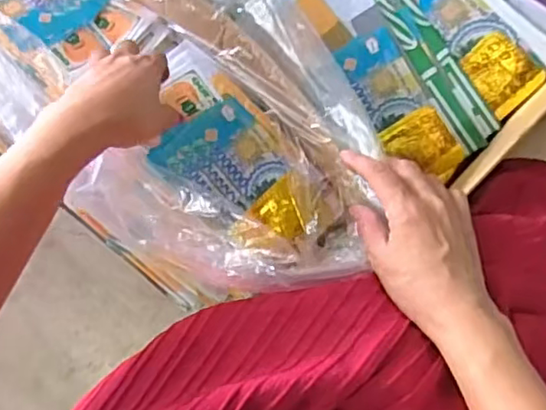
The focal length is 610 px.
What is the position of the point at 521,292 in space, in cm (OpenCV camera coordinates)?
(18.5, 6.6, 49.3)

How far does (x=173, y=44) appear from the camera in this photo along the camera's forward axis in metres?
0.594

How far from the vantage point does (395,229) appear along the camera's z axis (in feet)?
1.490

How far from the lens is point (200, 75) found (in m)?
0.577

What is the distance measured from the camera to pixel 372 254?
1.545 ft

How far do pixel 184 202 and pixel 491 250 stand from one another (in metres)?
0.248

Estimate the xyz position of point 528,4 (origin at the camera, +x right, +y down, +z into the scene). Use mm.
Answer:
(231, -184, 592)

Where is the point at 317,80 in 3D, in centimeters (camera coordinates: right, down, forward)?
(3.7, -10.8, 53.3)

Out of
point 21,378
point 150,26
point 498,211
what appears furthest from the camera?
point 21,378

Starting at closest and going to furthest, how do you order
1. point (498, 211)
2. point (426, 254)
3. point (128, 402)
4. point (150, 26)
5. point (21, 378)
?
point (128, 402)
point (426, 254)
point (498, 211)
point (150, 26)
point (21, 378)

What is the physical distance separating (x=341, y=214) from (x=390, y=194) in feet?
0.302

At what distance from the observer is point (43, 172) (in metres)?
0.366

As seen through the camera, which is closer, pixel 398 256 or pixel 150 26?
pixel 398 256

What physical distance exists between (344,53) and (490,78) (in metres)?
0.138

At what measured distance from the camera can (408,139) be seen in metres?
0.636

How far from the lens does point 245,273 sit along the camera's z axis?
46.3 centimetres

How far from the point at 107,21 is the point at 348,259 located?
33.2 cm

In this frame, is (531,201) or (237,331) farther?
(531,201)

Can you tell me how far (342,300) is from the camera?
1.471 feet

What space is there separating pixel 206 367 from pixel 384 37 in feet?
1.240

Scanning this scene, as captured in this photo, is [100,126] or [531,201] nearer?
[100,126]

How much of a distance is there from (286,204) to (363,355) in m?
0.183

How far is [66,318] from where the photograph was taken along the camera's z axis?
74.4cm
